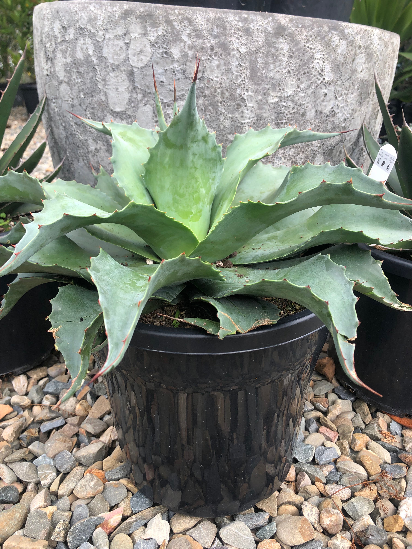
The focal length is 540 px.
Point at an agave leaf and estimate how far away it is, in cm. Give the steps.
Pixel: (305, 291)
Edges: (194, 281), (357, 320)
Size in the image = √((357 − 194)² + (320 − 281)²) = 168 px
Physical size ≈ 18.3 cm
Depth = focal length × physical size / size in the image = 540 × 18.3 / 168 = 58.8 cm
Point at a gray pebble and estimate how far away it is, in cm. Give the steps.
Pixel: (254, 519)
Edges: (234, 519), (268, 519)
Size in the image = 268 − 234 = 34 px
Physical size ≈ 4.9 cm
Depth = focal length × physical size / size in the image = 540 × 4.9 / 34 = 77.8 cm
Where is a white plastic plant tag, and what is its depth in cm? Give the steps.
Pixel: (383, 163)
Edges: (376, 180), (391, 145)
Size in the image = √((391 − 376)² + (180 − 145)²) = 38 px
Physical size ≈ 5.2 cm
Depth = focal length × physical size / size in the image = 540 × 5.2 / 38 = 73.9 cm
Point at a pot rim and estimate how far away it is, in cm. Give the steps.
Pixel: (230, 342)
Edges: (129, 345), (322, 327)
Size in the image = √((322 − 129)² + (345 − 327)²) = 194 px
Physical size ≈ 22.5 cm
Depth = focal length × physical size / size in the image = 540 × 22.5 / 194 = 62.6 cm
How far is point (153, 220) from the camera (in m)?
0.61
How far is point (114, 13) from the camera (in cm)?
95.7
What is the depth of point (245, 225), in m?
0.64
